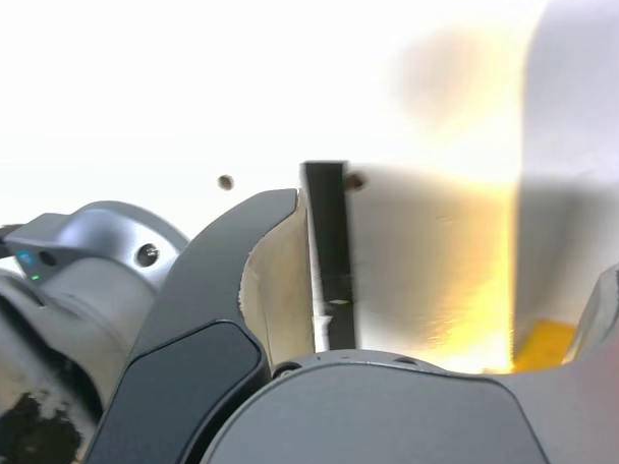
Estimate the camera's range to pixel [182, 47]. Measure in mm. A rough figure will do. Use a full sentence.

Pixel [182, 47] sits 166 mm from the camera.

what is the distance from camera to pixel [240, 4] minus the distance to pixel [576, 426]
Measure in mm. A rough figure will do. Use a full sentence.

How much farther pixel [240, 4] is than pixel [576, 426] from the camera: 100 mm.

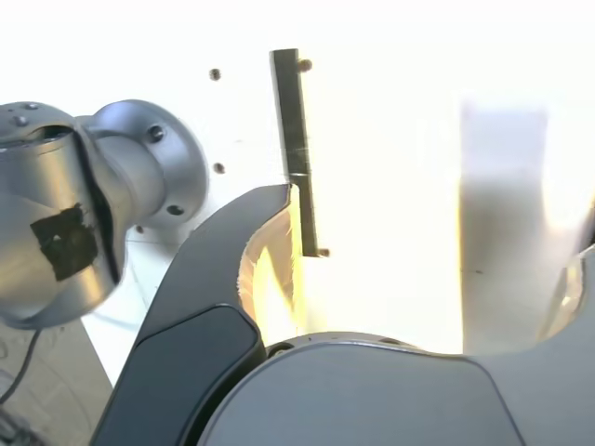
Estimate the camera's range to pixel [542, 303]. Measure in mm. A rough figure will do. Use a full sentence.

Pixel [542, 303] sits 250 mm from the camera.

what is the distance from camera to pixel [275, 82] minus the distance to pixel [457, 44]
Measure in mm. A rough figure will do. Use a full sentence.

How much farther pixel [275, 82] is than pixel [457, 44] from the camera: 38 mm.

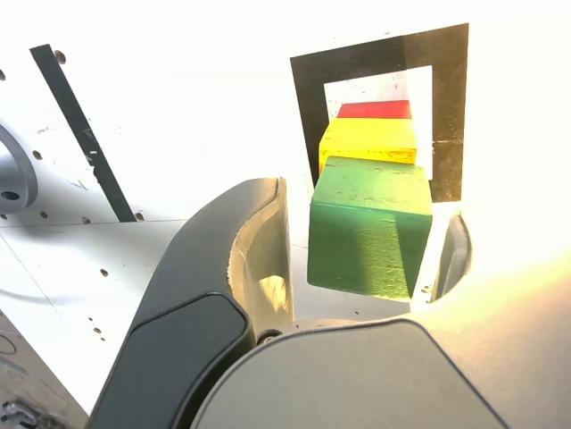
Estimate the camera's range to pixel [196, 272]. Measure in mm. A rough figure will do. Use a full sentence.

Pixel [196, 272] sits 80 mm from the camera.

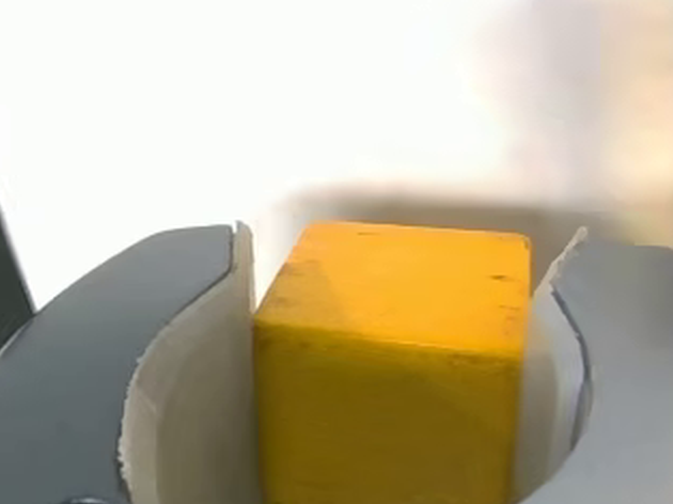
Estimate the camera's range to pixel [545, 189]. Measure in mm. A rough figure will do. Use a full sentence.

Pixel [545, 189] sits 185 mm from the camera.

